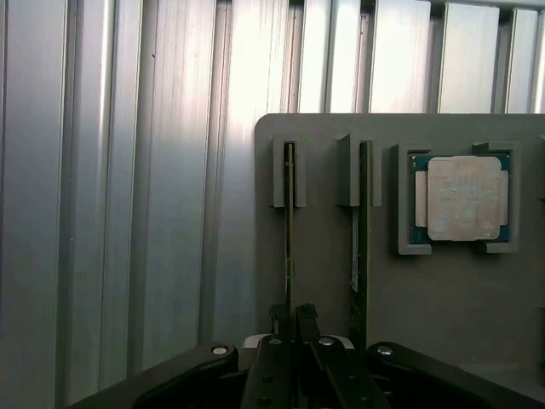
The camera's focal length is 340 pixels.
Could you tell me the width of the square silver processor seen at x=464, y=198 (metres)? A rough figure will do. 0.04 metres
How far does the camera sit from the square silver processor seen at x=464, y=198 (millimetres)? 170 millimetres
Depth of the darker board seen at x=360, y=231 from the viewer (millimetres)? 166 millimetres
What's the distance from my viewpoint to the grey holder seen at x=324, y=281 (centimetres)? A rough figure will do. 18 centimetres
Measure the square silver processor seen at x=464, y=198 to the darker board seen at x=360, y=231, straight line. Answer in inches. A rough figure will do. 2 inches
